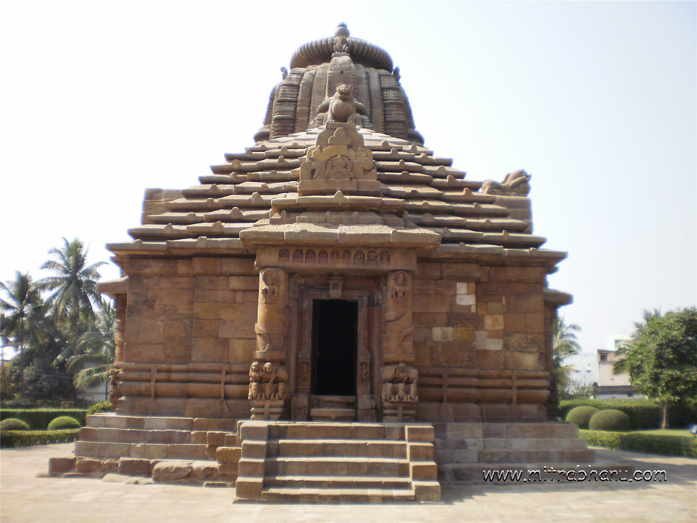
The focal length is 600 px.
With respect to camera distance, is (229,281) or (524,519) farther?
(229,281)

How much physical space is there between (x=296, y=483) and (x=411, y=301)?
13.6ft

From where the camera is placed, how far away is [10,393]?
140ft

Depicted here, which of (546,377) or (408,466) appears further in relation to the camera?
(546,377)

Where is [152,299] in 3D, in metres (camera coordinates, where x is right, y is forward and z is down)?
(-4.27, 13.09, 0.82)

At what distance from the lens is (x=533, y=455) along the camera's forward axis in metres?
11.2

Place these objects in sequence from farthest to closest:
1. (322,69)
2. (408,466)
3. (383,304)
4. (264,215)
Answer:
(322,69), (264,215), (383,304), (408,466)

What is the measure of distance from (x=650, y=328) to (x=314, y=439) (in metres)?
25.5

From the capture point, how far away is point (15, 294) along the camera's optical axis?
42531 mm

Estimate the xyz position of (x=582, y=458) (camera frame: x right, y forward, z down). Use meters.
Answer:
(4.41, 11.34, 3.71)

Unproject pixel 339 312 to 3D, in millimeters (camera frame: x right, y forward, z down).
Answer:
(-249, 16297, 1373)

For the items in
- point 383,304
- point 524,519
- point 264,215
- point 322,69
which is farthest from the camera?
point 322,69

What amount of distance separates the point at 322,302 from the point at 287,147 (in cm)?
453

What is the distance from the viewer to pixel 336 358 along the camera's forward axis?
16.5 m

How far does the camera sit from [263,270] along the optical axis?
11344mm

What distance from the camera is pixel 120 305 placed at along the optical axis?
1484 cm

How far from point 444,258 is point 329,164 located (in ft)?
10.3

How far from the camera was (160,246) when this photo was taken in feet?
42.7

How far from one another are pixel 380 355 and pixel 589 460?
439 centimetres

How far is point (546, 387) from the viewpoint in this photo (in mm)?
12992

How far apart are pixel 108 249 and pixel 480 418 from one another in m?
8.71

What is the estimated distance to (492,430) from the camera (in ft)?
37.7

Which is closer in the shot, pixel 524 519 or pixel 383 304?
pixel 524 519
